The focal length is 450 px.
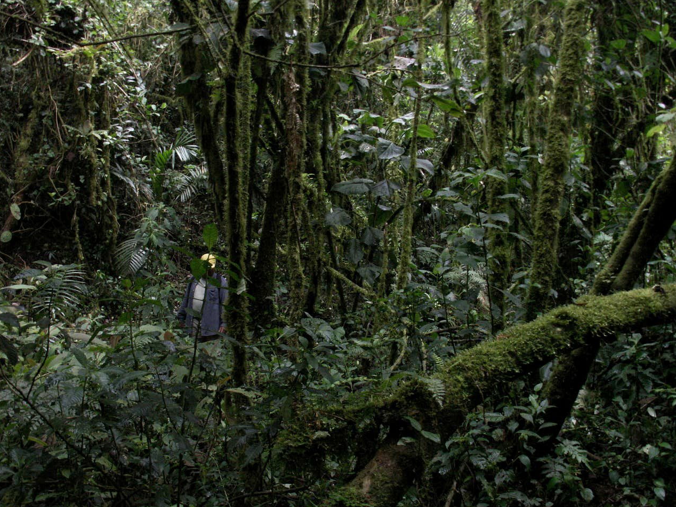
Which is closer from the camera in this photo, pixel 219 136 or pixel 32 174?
pixel 219 136

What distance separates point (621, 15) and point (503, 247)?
11.6 ft

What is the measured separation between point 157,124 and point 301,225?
8.04 meters

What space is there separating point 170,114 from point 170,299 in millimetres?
6607

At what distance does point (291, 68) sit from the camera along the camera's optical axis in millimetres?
2344

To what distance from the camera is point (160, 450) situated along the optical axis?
5.57 ft

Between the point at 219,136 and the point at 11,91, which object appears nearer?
the point at 219,136

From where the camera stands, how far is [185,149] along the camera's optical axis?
886 cm

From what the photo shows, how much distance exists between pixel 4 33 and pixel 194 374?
805cm

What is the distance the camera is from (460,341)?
281 centimetres

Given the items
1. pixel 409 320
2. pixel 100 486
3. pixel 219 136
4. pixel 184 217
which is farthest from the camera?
pixel 184 217

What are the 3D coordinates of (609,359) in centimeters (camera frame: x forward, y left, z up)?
(317, -191, -74)

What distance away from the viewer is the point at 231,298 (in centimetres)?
203

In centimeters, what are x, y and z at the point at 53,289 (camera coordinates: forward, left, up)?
(180, 113, -14)

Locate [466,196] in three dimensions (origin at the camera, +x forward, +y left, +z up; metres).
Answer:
(3.40, -0.97, 0.43)

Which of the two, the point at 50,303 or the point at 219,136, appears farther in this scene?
the point at 219,136

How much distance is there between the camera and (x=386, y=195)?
10.1 feet

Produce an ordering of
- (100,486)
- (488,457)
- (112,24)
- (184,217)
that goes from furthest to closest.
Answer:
(184,217) → (112,24) → (488,457) → (100,486)

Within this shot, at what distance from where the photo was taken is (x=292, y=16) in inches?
113

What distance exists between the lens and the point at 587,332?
223 centimetres

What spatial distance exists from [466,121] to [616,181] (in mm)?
2286

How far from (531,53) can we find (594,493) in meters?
2.88

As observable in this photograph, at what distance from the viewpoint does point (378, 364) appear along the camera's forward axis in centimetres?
294
